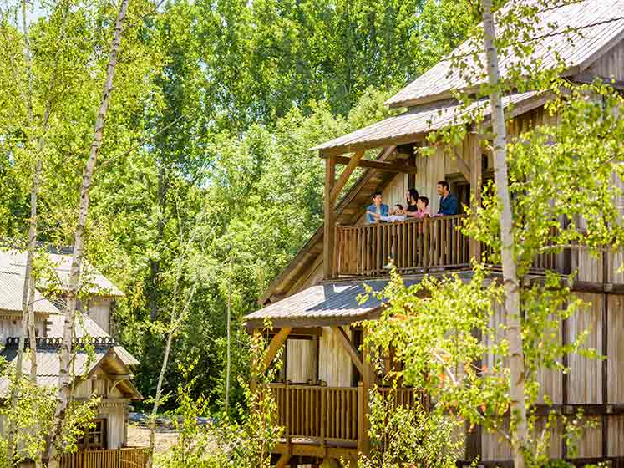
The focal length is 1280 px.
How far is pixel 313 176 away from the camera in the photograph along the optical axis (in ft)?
142

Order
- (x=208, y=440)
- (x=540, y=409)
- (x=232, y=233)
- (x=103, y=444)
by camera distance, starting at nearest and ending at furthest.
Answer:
(x=208, y=440), (x=540, y=409), (x=103, y=444), (x=232, y=233)

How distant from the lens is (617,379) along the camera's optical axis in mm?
23259

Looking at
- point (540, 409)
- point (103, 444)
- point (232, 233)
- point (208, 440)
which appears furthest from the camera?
point (232, 233)

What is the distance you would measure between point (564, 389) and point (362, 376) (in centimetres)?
359

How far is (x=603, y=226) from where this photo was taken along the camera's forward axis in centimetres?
1287

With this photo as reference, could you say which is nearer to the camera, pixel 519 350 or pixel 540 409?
pixel 519 350

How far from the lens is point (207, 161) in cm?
6282

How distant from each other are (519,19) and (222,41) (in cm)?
5155

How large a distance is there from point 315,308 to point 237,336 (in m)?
23.9

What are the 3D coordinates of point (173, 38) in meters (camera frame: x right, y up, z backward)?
(-6.91, 9.77, -63.87)

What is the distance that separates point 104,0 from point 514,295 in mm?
13484

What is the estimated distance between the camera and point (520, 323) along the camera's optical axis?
13.0m

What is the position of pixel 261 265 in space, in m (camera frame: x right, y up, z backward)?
(-1.78, -1.09, -44.68)

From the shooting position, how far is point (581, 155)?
1289 cm

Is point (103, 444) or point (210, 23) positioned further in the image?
point (210, 23)

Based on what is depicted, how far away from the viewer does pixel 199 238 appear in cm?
4994

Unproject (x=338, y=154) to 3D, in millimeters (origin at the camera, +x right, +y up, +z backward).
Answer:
(527, 1572, -25198)

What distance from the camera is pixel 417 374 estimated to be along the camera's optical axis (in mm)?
13105

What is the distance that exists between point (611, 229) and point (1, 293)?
30925mm

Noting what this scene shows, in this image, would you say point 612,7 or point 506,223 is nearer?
point 506,223

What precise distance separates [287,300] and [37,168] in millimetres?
5513

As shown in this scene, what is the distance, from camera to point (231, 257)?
149 feet
